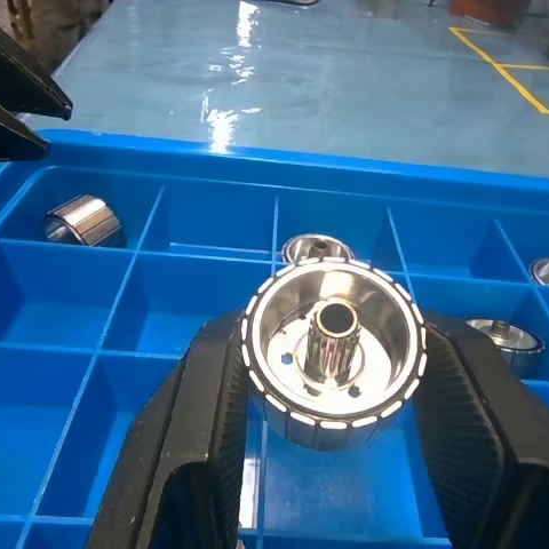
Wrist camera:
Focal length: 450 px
1. Which side is the bright blue gridded plastic tray @ (36, 311) on compared to the metal roller @ (333, 334) in the image, right or left?
left
2. Would the gripper, opening to 8 centimeters, be too small for the metal roller @ (333, 334)? (yes/no)
no
3. The bright blue gridded plastic tray @ (36, 311) is fixed. To meet it, should the metal roller @ (333, 334) go farther from the camera or closer to the camera? Reply with one of those two words.
farther
